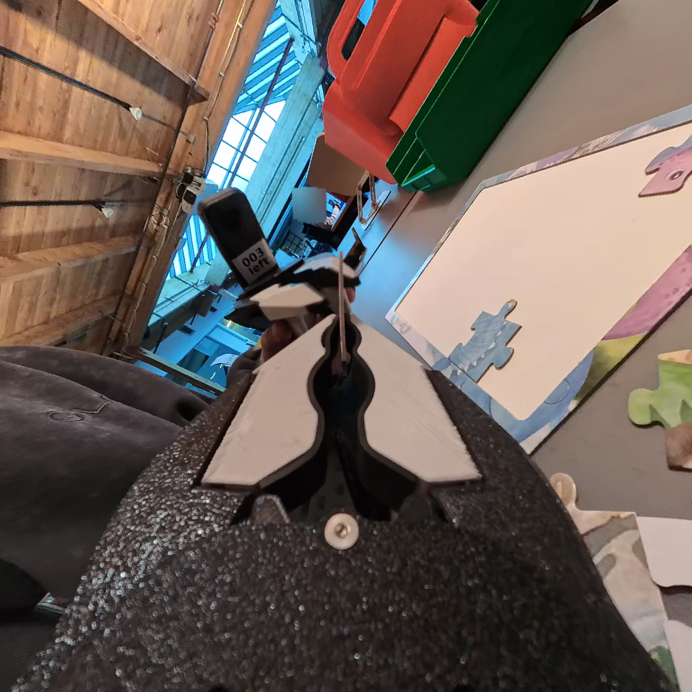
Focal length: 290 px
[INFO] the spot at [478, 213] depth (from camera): 34.0 centimetres
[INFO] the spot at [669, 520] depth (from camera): 9.4 centimetres
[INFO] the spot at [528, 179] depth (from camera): 28.3 centimetres
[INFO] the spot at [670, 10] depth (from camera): 23.0 centimetres
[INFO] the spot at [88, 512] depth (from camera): 20.9 centimetres
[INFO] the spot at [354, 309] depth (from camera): 62.9 centimetres
